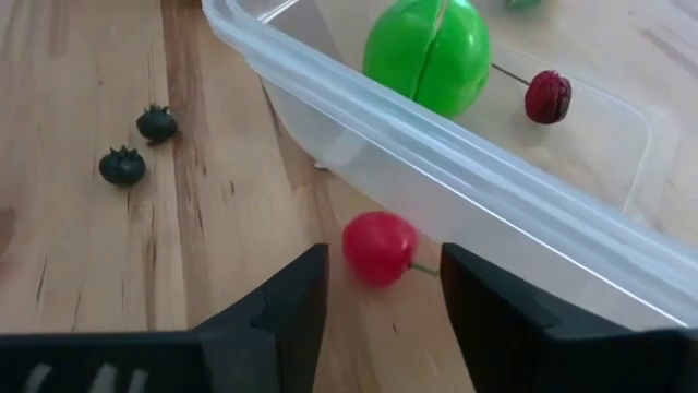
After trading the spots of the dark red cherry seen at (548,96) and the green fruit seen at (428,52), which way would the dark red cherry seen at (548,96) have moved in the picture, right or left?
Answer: left
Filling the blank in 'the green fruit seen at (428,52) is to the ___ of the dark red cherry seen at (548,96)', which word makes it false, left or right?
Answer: right
